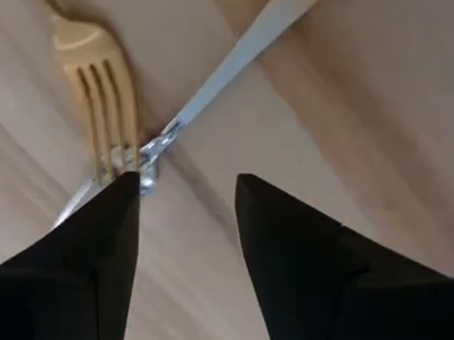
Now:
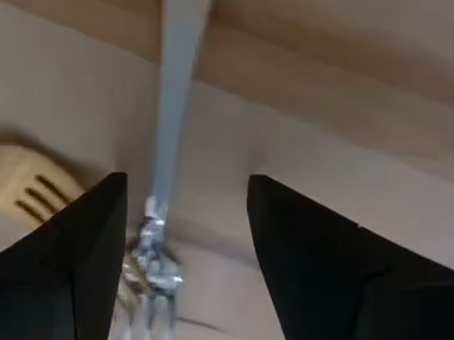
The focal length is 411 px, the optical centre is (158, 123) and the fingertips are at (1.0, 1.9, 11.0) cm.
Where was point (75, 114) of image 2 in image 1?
[158, 33]
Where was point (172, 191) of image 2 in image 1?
[188, 124]
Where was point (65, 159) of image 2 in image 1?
[130, 59]
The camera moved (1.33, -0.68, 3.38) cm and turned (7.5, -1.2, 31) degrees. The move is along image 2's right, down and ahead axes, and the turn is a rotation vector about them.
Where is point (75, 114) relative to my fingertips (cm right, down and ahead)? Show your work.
In image 1: (158, 33)
Lens distortion: small
With the camera's turn undone = (158, 33) rotated by (-7.5, 1.2, -31) degrees = (135, 96)
Disparity in x = 135 - 75 = 60 px
Pixels from centre = 135 - 158 = -23 px
Depth = (focal length * move right - pixels from centre * move ahead) / disparity = (411 * 1.33 - (-23) * 3.38) / 60 = (546.63 - (-77.74)) / 60 = 624.37 / 60 = 10.4 cm
Right of the camera = (x - centre x) * depth / focal length = (75 - 158) * 10.4 / 411 = -2.1 cm
Down from the camera = (y - centre y) * depth / focal length = (114 - 123) * 10.4 / 411 = -0.2 cm
Offset = (right, down, depth) - fingertips = (-2.1, -0.2, 10.4) - (1.0, 1.9, 11.0) = (-3.1, -2.1, -0.6) cm
Between the fingers? no
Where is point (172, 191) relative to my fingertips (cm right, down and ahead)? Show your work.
In image 1: (188, 124)
Lens distortion: small
With the camera's turn undone = (188, 124) rotated by (-7.5, 1.2, -31) degrees = (207, 157)
Disparity in x = 207 - 172 = 35 px
Pixels from centre = 207 - 158 = 49 px
Depth = (focal length * move right - pixels from centre * move ahead) / disparity = (411 * 1.33 - 49 * 3.38) / 35 = (546.63 - 165.62) / 35 = 381.01 / 35 = 10.9 cm
Right of the camera = (x - centre x) * depth / focal length = (172 - 158) * 10.9 / 411 = 0.4 cm
Down from the camera = (y - centre y) * depth / focal length = (191 - 123) * 10.9 / 411 = 1.8 cm
Offset = (right, down, depth) - fingertips = (0.4, 1.8, 10.9) - (1.0, 1.9, 11.0) = (-0.6, -0.1, -0.1) cm
Between the fingers? yes
